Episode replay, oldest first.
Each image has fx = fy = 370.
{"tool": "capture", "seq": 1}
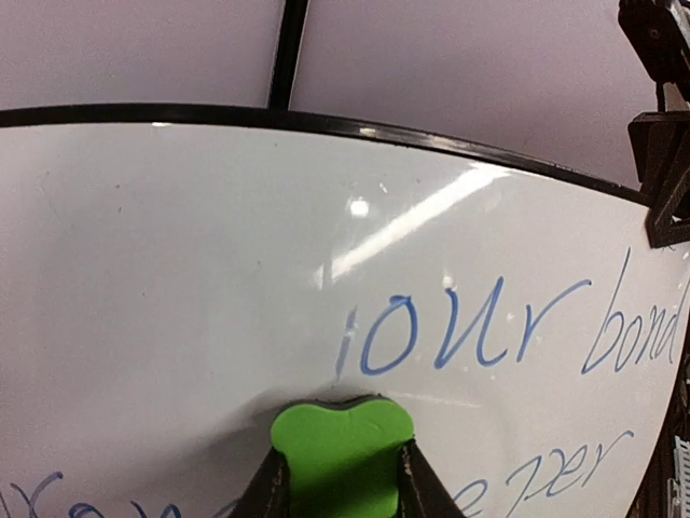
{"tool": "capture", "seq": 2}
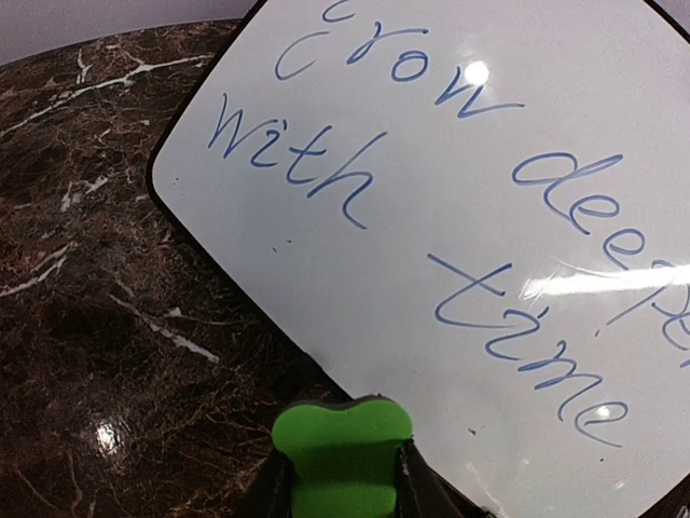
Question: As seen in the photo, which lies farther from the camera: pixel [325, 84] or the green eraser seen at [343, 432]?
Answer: pixel [325, 84]

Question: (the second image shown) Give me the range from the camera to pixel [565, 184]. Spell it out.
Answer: fifteen centimetres

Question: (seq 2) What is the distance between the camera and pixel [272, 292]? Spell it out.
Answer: twenty-one centimetres

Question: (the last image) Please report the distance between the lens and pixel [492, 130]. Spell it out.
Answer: sixteen centimetres

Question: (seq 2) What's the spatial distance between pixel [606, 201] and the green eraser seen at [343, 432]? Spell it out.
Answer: sixteen centimetres

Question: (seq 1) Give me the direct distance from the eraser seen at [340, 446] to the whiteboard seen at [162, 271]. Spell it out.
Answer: six centimetres

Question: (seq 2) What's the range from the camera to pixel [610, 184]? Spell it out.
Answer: fourteen centimetres

